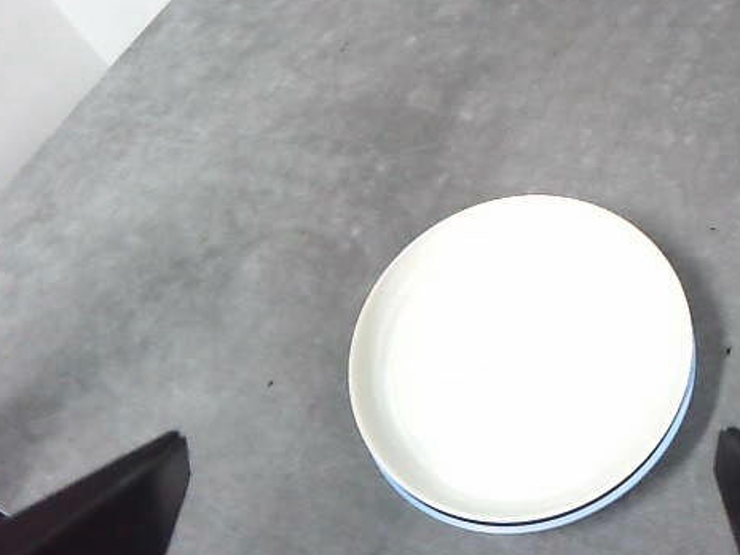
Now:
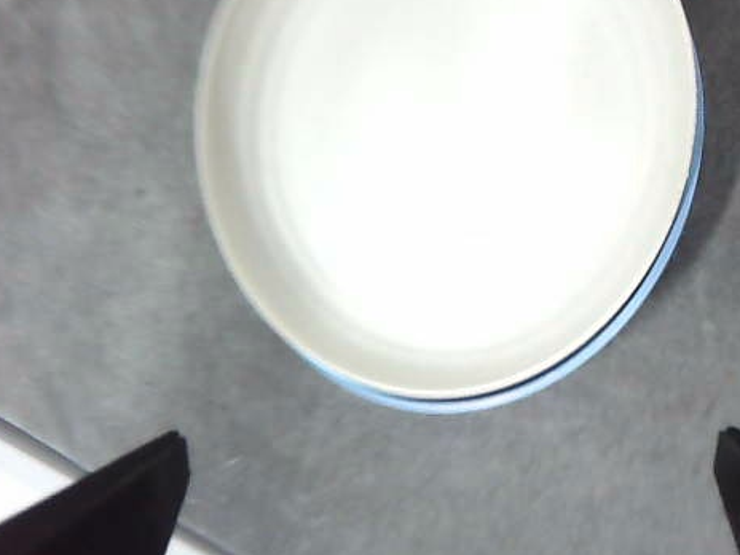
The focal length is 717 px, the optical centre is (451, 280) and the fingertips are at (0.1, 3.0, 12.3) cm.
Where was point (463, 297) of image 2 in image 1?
[516, 464]
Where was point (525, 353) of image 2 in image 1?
[562, 502]
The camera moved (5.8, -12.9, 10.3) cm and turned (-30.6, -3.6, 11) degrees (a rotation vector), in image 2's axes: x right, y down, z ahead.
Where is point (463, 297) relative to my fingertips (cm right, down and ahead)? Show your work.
Same point in image 1: (516, 464)
Lens distortion: small
With the camera's turn undone = (516, 464) rotated by (30.6, 3.6, -11) degrees = (560, 53)
Parallax in y = 53 - 297 = -244 px
Pixels from centre = 53 - 280 = -227 px
Depth = (focal length * move down - pixels from centre * move ahead) / parallax = (717 * (-12.9) - (-227) * 10.3) / (-244) = (-9249.3 - (-2338.1)) / (-244) = -6911.2 / (-244) = 28.3 cm
Right of the camera = (x - centre x) * depth / focal length = (463 - 451) * 28.3 / 717 = 0.5 cm
Down from the camera = (y - centre y) * depth / focal length = (297 - 280) * 28.3 / 717 = 0.7 cm
Offset = (right, down, depth) - fingertips = (0.5, 0.7, 28.3) - (0.1, 3.0, 12.3) = (0.4, -2.3, 16.0) cm
Between the fingers? no
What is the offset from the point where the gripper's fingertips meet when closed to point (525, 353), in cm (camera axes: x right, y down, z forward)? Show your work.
Same point in image 1: (562, 502)
Lens distortion: small
With the camera's turn undone = (562, 502) rotated by (30.6, 3.6, -11) degrees = (611, 82)
Parallax in y = 82 - 353 = -271 px
Pixels from centre = 82 - 280 = -198 px
Depth = (focal length * move down - pixels from centre * move ahead) / parallax = (717 * (-12.9) - (-198) * 10.3) / (-271) = (-9249.3 - (-2039.4)) / (-271) = -7209.9 / (-271) = 26.6 cm
Right of the camera = (x - centre x) * depth / focal length = (525 - 451) * 26.6 / 717 = 2.7 cm
Down from the camera = (y - centre y) * depth / focal length = (353 - 280) * 26.6 / 717 = 2.7 cm
Offset = (right, down, depth) - fingertips = (2.7, 2.7, 26.6) - (0.1, 3.0, 12.3) = (2.6, -0.3, 14.3) cm
Between the fingers? no
